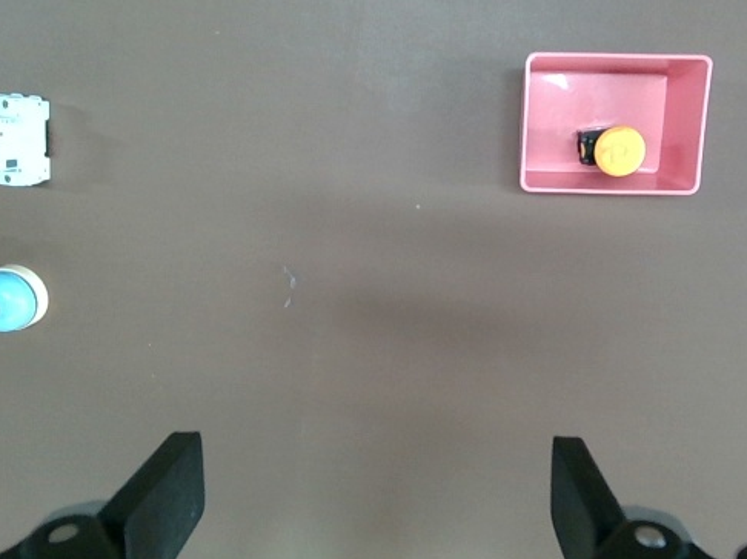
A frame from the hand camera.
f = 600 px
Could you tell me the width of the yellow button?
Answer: ~3.8 cm
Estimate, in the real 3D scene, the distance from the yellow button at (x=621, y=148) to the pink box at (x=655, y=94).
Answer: ~11.2 cm
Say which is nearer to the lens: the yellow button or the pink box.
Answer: the yellow button
